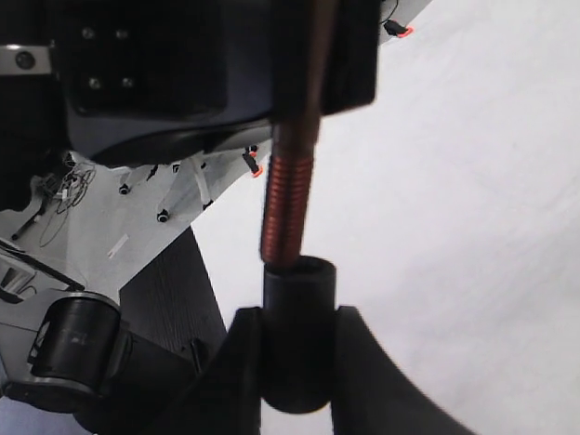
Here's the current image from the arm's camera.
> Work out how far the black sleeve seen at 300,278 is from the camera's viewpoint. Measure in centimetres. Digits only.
10.4
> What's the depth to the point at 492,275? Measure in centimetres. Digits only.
36.8
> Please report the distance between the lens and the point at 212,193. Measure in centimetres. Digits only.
236.0
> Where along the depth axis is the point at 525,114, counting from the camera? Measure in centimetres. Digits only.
43.2
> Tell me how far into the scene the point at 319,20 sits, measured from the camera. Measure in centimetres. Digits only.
8.3
